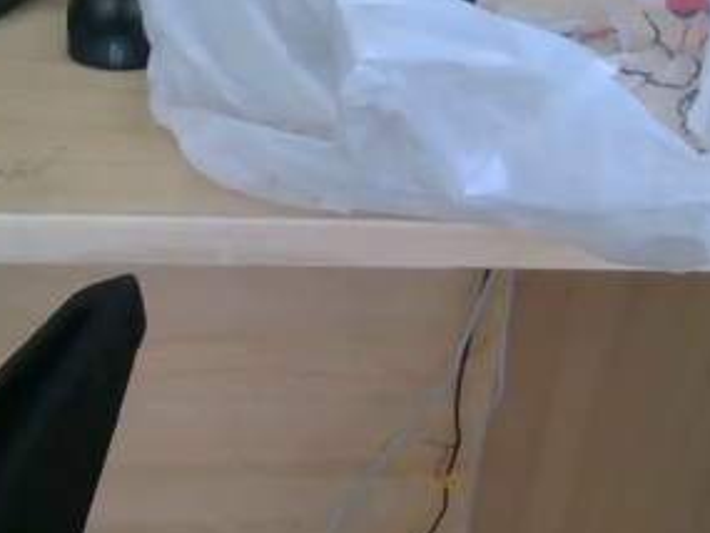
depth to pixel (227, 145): 0.288m
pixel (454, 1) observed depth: 0.189m
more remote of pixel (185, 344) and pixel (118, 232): pixel (185, 344)
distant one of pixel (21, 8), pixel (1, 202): pixel (21, 8)
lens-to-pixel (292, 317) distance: 0.872m
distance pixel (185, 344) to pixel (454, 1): 0.746m
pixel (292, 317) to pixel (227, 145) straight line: 0.593m
